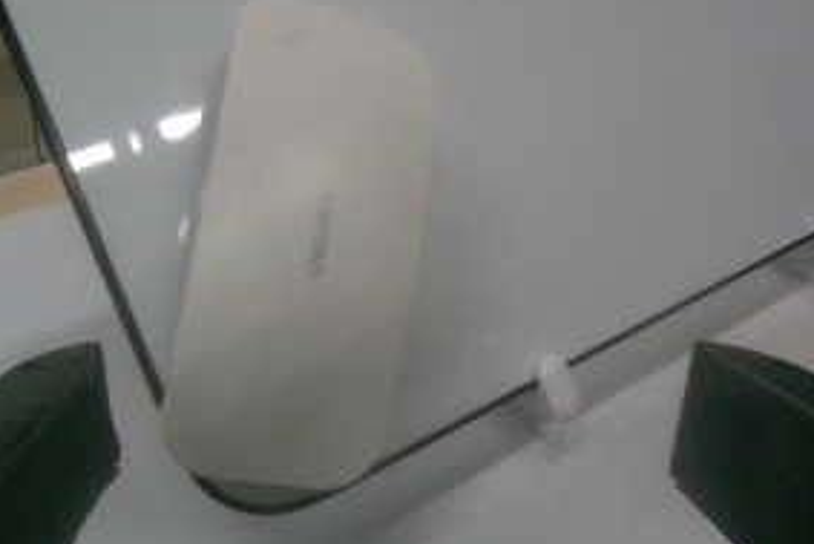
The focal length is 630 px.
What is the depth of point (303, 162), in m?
0.193
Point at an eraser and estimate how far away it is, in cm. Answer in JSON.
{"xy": [309, 243], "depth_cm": 19.3}
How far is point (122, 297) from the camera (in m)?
0.174
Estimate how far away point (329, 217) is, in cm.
19.6
